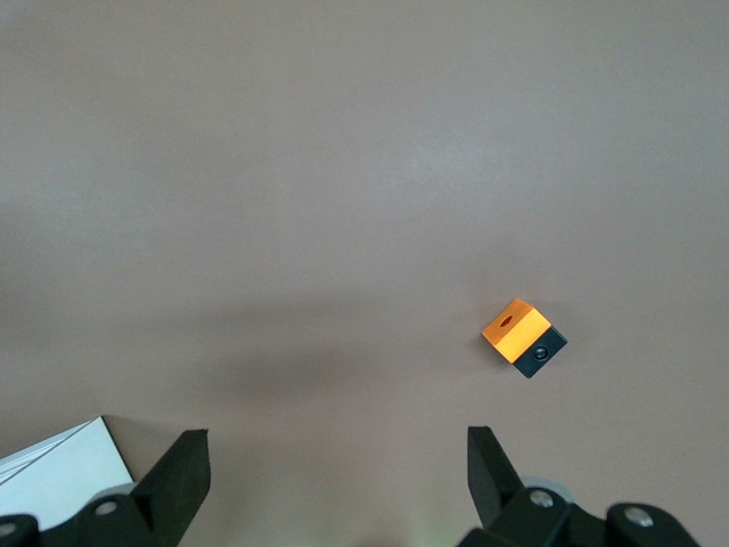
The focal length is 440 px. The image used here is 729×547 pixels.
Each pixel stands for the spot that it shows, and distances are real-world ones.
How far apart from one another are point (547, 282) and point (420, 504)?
0.390 m

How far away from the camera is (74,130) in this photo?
2.032 feet

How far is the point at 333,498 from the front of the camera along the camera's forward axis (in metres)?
0.680

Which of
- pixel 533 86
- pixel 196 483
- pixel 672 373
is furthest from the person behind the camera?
pixel 672 373

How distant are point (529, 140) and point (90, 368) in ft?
2.377

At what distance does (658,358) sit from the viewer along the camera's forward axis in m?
0.640

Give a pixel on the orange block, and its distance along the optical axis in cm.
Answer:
(521, 339), 56.5 cm

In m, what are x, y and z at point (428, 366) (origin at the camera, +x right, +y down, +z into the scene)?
(0.091, 0.134, 0.650)

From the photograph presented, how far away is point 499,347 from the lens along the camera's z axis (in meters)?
0.570

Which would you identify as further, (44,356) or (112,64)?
(44,356)

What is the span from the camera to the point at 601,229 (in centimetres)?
62.0

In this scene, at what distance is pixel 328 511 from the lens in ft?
2.242

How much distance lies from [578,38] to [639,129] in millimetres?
150

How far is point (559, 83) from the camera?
1.959 ft

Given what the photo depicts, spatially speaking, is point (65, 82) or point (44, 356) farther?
point (44, 356)

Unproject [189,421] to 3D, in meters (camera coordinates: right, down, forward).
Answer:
(-0.271, 0.222, 0.669)

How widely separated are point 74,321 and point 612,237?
2.610 feet

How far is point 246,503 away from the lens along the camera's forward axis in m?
0.685
